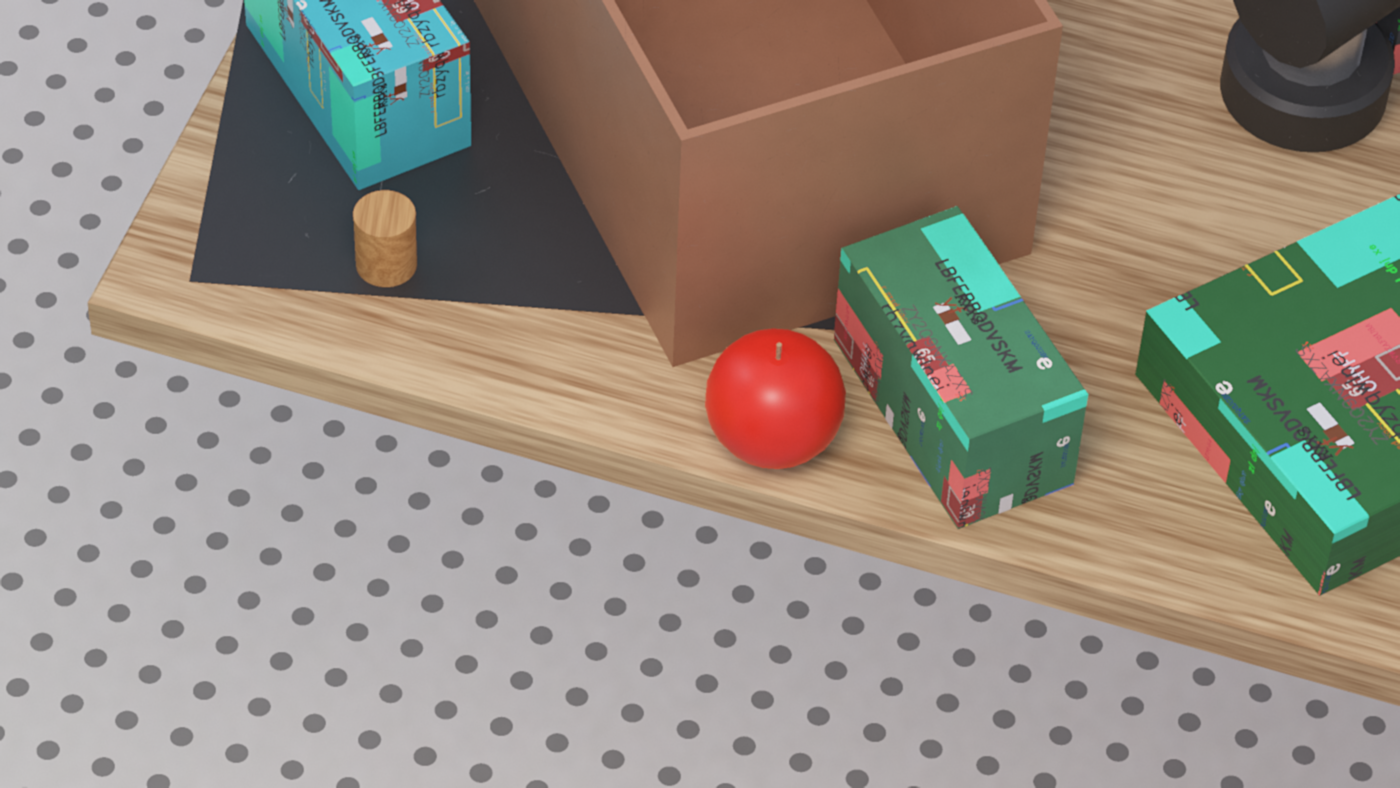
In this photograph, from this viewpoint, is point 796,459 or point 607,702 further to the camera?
point 607,702

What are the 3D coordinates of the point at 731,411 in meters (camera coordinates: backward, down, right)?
(-2.092, 0.008, 0.015)

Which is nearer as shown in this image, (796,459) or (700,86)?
(796,459)

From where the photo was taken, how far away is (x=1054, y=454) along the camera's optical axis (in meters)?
2.10

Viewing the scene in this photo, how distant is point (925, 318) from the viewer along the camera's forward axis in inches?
82.58

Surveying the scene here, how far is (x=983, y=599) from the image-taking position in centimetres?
310.0

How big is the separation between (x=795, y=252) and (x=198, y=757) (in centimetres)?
99.8

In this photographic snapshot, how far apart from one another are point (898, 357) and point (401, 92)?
29.6cm

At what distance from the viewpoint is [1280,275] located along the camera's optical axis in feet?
7.05

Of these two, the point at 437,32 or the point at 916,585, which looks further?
the point at 916,585

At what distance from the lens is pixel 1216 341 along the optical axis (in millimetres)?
2122

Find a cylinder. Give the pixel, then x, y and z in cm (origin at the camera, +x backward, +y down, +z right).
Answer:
(385, 238), at (-216.5, -7.8, -15.7)

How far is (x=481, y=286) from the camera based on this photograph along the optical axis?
2.20 m

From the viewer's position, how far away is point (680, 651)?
3.06m

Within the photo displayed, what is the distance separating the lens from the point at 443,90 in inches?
87.04

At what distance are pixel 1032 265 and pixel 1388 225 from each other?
18.2cm

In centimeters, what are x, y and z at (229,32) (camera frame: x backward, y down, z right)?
(-342.2, -28.6, -37.2)

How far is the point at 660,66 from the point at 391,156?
0.525 ft
